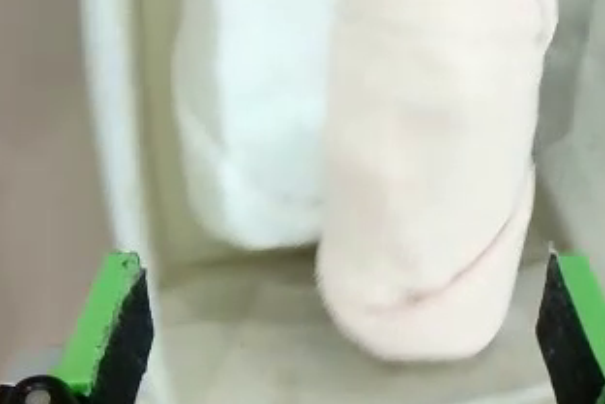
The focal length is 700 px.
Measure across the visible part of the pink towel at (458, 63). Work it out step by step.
True size ≈ 7.2 cm
Edge pixels: (332, 53), (540, 70)
Apparent size = sqrt((540 - 332)^2 + (70 - 53)^2) = 209 px
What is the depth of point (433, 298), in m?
0.242
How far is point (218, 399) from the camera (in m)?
0.267
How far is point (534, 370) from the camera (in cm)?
29.1
